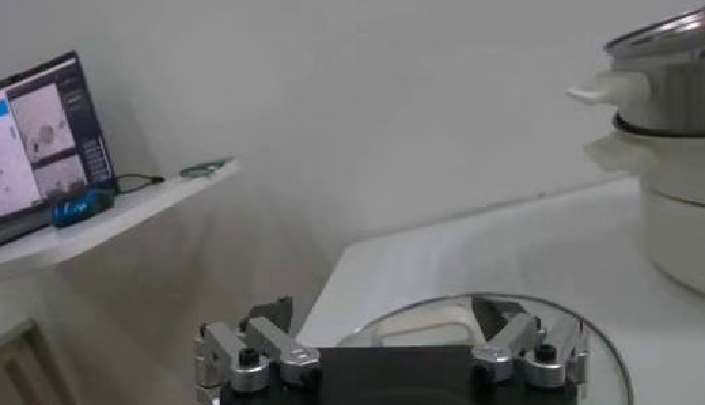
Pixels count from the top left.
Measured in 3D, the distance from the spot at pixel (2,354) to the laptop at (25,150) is 20.1 in.
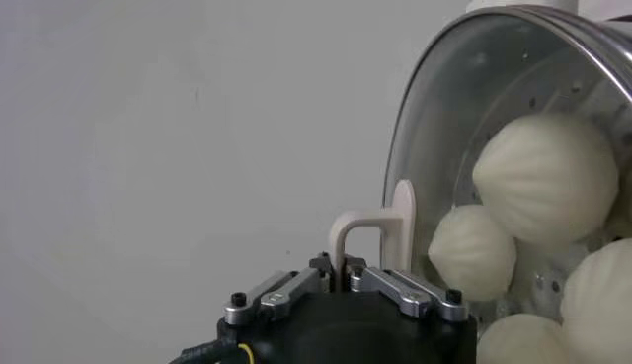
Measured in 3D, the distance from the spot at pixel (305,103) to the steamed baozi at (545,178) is 13.8 in.
